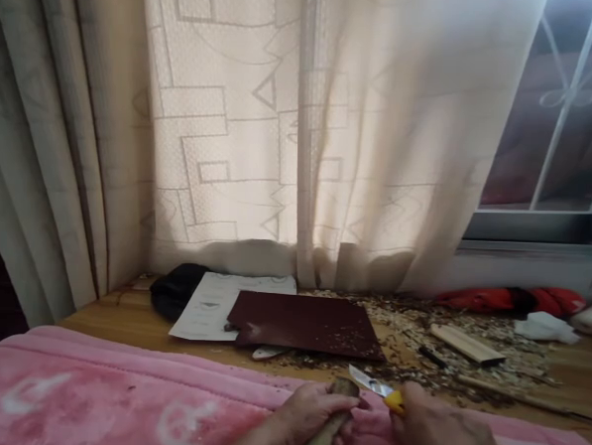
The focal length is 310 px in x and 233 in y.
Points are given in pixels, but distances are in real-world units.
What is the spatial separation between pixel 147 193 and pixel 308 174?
0.401m

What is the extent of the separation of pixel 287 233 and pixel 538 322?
1.603 feet

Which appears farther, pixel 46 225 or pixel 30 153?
pixel 46 225

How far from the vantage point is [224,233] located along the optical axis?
0.738 meters

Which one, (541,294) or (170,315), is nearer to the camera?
(170,315)

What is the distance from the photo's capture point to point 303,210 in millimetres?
633

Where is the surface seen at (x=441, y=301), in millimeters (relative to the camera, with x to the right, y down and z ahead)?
(292, 220, 701)

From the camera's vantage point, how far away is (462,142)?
0.529m

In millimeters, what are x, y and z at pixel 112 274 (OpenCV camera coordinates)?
(-443, 165, 676)

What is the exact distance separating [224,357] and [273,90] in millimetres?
643

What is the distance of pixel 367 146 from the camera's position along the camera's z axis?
0.649 metres

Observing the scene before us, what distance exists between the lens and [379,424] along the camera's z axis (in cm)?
36.1

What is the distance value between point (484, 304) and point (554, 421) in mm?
282

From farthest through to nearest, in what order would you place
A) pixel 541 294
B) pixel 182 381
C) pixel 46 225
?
pixel 541 294, pixel 46 225, pixel 182 381

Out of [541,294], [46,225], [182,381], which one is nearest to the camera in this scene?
[182,381]

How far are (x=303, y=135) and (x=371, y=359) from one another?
49.7 cm

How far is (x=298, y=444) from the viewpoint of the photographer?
29.1cm

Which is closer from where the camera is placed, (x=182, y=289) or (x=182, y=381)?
(x=182, y=381)

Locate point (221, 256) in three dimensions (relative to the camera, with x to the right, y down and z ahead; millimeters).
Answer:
(-191, 115, 764)

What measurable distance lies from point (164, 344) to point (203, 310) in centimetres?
12.6

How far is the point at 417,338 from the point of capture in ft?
1.893

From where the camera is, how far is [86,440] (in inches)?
11.40

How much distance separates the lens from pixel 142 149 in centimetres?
66.8
